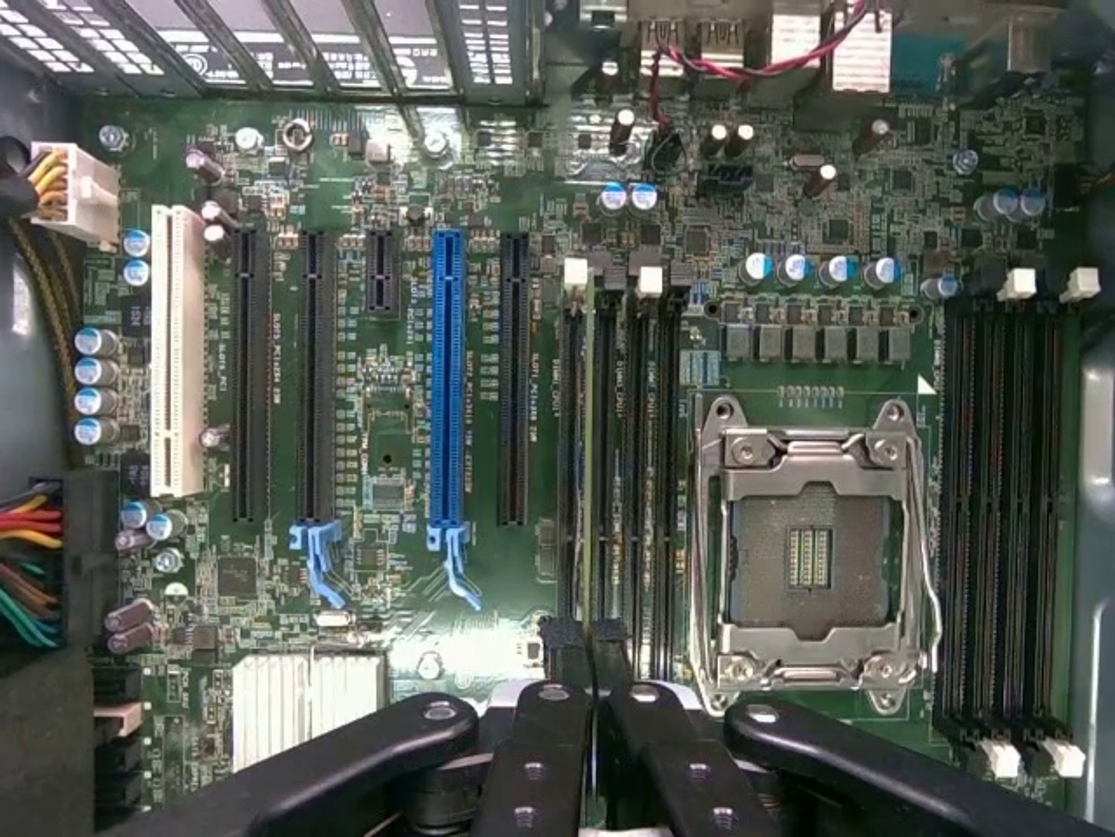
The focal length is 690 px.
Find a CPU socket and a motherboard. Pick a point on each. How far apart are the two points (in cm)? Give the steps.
CPU socket: pixel (814, 597), depth ≈ 22.0 cm
Motherboard: pixel (466, 384), depth ≈ 21.8 cm
Offset in the image plane ≈ 13.1 cm
Depth offset = 22.0 - 21.8 = 0.2 cm
Distance = sqrt(offset in the image plane^2 + depth offset^2) = sqrt(13.1^2 + 0.2^2) = 13.1 cm
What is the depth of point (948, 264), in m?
0.22
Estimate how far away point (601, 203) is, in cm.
21.3
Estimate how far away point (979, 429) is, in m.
0.22
